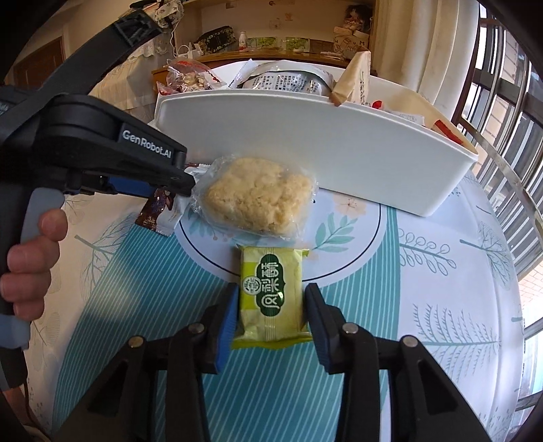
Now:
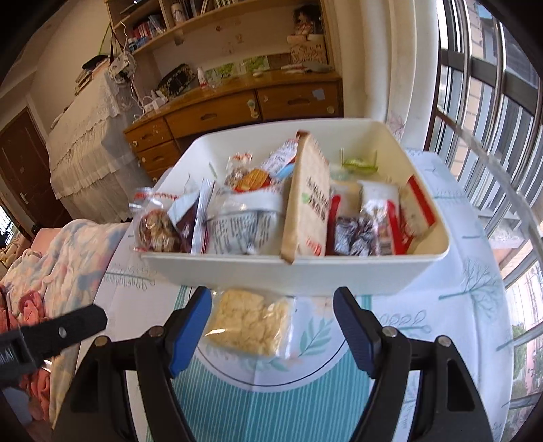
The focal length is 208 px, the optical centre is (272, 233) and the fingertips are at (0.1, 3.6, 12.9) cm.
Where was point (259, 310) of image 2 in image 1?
[277, 177]
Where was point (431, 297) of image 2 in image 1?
[453, 236]
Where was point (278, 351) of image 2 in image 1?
[294, 222]
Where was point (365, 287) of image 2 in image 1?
[395, 189]
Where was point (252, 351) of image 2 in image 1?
[260, 216]
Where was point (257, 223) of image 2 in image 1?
[303, 87]
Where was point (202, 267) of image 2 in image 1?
[230, 111]
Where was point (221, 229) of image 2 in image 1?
[264, 82]
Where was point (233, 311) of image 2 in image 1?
[246, 173]
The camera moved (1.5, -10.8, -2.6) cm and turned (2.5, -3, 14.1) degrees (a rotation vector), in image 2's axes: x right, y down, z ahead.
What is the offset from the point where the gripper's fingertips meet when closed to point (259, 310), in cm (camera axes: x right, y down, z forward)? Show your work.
Match in image 1: (277, 177)
Lens distortion: small
Without the rotation = (277, 177) rotated by (-2.5, 3, -14.1) degrees = (275, 186)
Shift in y = 186 − 310 = -124 px
Pixels from centre = 186 − 233 = -47 px
Depth = (focal length × move down − pixels from centre × move ahead) / shift = (208 × (-10.8) − (-47) × (-2.6)) / (-124) = (-2246.4 − 122.2) / (-124) = -2368.6 / (-124) = 19.1 cm
Right of the camera ≈ -1.2 cm
Down from the camera ≈ 7.3 cm
From the fingertips = (right, down, depth) − fingertips = (-1.2, 7.3, 19.1) − (0.1, 3.6, 12.9) = (-1.3, 3.7, 6.2) cm
Is that point where the fingertips would close? no
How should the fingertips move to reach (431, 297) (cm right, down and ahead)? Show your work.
Match in image 1: (453, 236)
Lens distortion: too large to triangulate
Depth ≈ 17.3 cm
Right of the camera ≈ 17.7 cm
Down from the camera ≈ 7.0 cm
From the fingertips = (right, down, depth) − fingertips = (17.7, 7.0, 17.3) − (0.1, 3.6, 12.9) = (17.6, 3.4, 4.4) cm
Is that point where the fingertips would close? no
